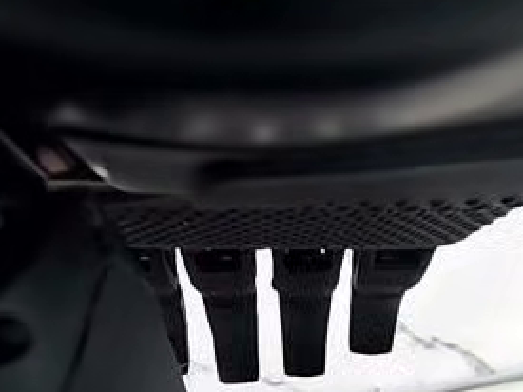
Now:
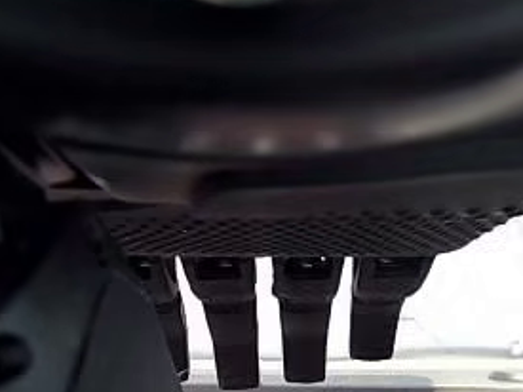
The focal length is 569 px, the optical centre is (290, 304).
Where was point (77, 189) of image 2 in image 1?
on the gripper
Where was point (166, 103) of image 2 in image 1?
on the gripper
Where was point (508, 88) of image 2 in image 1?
on the gripper
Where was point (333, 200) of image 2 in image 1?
on the gripper
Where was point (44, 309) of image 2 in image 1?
on the gripper
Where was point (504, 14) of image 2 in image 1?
on the gripper
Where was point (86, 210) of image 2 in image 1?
on the gripper
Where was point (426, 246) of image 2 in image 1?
on the gripper
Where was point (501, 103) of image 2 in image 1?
on the gripper
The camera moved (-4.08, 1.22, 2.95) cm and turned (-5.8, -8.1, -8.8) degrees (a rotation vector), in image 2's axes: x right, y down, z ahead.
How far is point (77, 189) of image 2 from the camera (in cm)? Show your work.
In image 1: it moves with the camera, so can't triangulate
Estimated depth ≈ 6.0 cm
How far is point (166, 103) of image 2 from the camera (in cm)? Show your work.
In image 1: it moves with the camera, so can't triangulate
Estimated depth ≈ 5.1 cm
